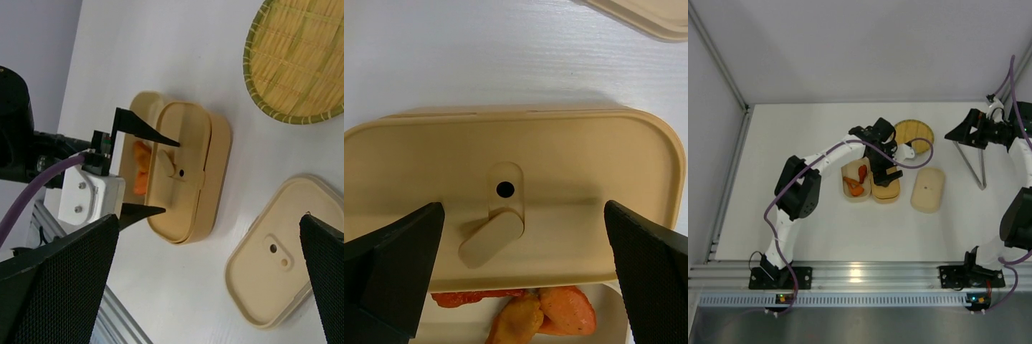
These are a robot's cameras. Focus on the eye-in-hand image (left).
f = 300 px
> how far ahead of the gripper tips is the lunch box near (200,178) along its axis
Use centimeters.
Around 16.4 centimeters forward.
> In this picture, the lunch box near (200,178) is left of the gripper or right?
It's left for the lunch box near (200,178).
